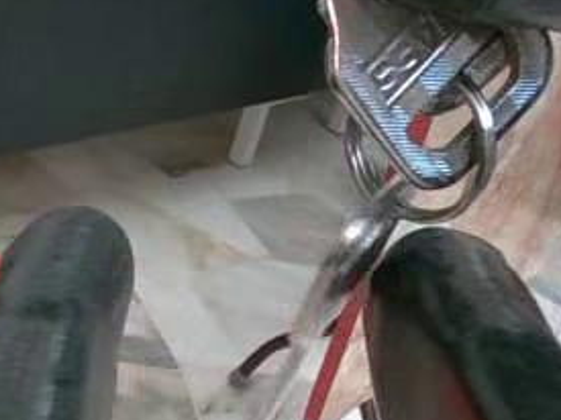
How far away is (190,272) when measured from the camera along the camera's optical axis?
1436mm

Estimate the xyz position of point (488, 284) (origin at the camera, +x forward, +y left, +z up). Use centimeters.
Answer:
(9.1, -2.2, -0.8)

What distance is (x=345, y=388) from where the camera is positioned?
87.0 cm

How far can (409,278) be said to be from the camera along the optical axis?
0.317 ft

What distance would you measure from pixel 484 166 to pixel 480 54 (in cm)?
1.4

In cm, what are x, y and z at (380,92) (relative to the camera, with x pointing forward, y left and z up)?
(10.0, -1.1, 1.4)

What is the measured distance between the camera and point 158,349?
49.31 inches

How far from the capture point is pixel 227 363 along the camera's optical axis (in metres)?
1.272

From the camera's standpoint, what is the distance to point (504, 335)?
8.1 cm

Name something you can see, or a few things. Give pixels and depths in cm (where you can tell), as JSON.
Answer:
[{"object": "ring", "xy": [441, 149]}, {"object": "keys", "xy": [409, 88], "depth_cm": 10.1}]

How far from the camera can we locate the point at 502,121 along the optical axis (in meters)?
0.104

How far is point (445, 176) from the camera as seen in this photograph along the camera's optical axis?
0.108 meters
